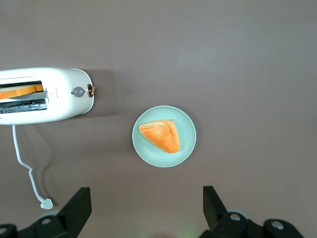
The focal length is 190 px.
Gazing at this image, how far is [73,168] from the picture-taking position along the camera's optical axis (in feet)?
2.112

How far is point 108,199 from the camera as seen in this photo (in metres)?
0.664

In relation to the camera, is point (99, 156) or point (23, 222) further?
point (23, 222)

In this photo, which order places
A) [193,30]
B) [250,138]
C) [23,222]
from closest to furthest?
[193,30] < [250,138] < [23,222]

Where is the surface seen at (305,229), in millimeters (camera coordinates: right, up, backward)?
(514, -390, -674)

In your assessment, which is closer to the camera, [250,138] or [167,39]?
[167,39]

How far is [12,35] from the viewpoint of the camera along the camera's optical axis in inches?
22.35

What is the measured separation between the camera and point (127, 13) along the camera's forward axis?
1.808 ft

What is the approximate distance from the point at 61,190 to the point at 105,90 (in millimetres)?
388

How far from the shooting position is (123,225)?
681 millimetres

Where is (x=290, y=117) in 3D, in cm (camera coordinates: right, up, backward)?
(41.2, 0.5, -60.0)

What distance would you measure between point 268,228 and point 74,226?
0.348ft

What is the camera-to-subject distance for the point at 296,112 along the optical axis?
597mm

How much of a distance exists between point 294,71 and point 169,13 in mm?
415

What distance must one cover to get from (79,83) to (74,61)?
129 mm

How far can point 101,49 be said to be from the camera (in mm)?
570

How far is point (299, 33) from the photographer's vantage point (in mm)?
553
